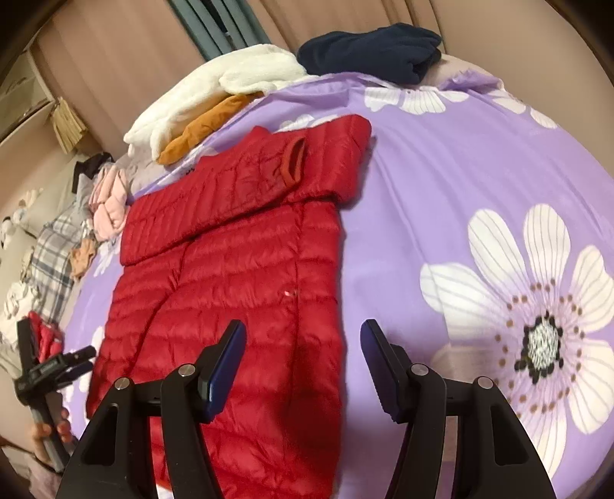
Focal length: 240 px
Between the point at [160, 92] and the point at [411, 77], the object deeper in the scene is the point at [160, 92].
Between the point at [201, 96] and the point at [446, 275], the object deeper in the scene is the point at [201, 96].
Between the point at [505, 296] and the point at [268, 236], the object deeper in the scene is the point at [268, 236].
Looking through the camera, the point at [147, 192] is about 22 inches away.
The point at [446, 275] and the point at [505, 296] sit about 2 inches from each other.
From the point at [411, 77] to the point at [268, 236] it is 16 inches.
